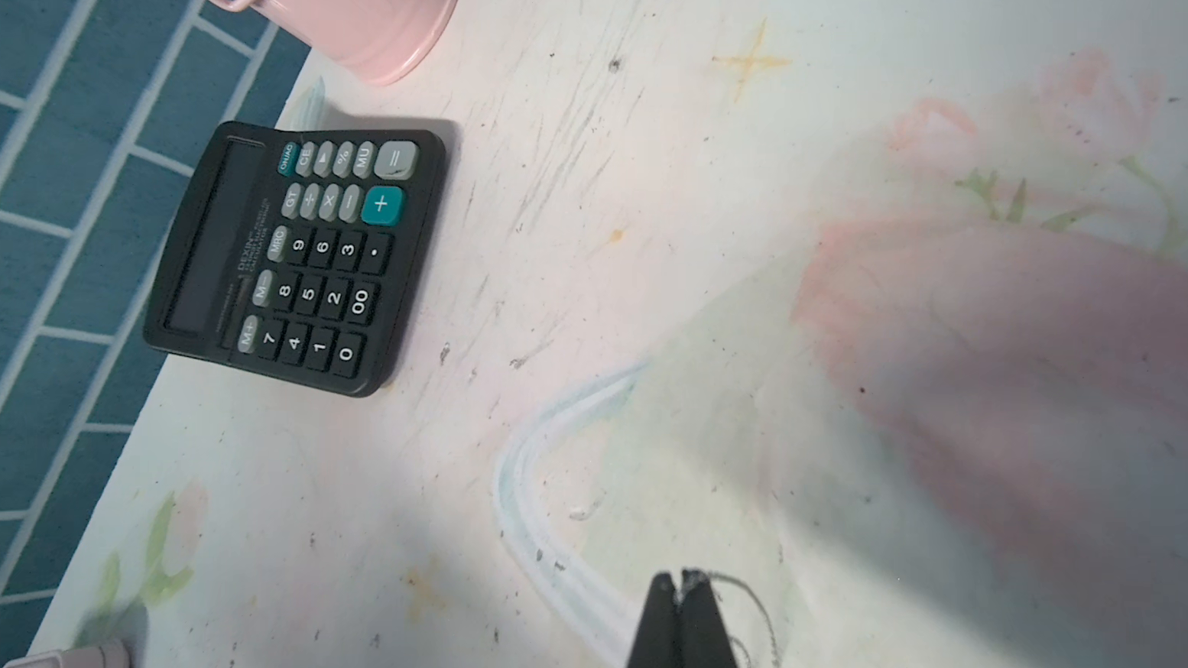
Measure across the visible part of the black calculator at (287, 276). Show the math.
Physical span ≈ 11.8 cm
Edge pixels: (263, 374), (323, 131)
Apparent span = √((323 − 263)² + (374 − 131)²) = 250 px
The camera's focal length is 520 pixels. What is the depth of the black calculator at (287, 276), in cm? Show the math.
Distance from the camera = focal length × physical span / apparent span = 520 × 11.8 / 250 = 24.5 cm
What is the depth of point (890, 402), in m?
0.14
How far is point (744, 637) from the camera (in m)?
0.14
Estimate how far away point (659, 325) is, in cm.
17.8
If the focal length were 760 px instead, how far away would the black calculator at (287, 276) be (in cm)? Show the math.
Distance from the camera = focal length × physical span / apparent span = 760 × 11.8 / 250 = 35.9 cm
